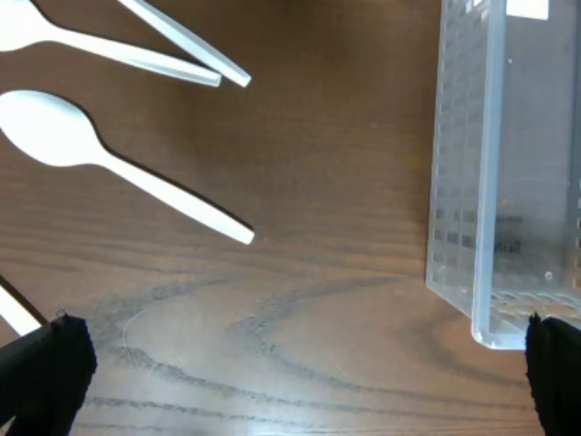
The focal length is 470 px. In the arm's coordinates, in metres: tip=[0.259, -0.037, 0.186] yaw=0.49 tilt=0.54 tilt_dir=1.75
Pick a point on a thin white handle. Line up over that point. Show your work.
Thin white handle: pixel (167, 192)
Spot straight below the gripper: (245, 249)
Error right in the picture ≈ -0.047 m
Error up in the picture ≈ 0.034 m
Picture right, in the arm's axes = (cos(yaw), sin(yaw)) = (cos(0.49), sin(0.49)) = (0.882, 0.471)
Picture up, in the arm's axes = (-sin(yaw), cos(yaw)) = (-0.471, 0.882)
Move = error right × picture right + error up × picture up = -0.047 × (0.882, 0.471) + 0.034 × (-0.471, 0.882) = (-0.057, 0.008) m
Target = tip + move = (0.259, -0.037) + (-0.057, 0.008) = (0.202, -0.029) m
Length of the move = √((-0.057)² + 0.008²) = 0.058 m
Lined up already (within 0.02 m)? 0.058 ≥ 0.02, so no
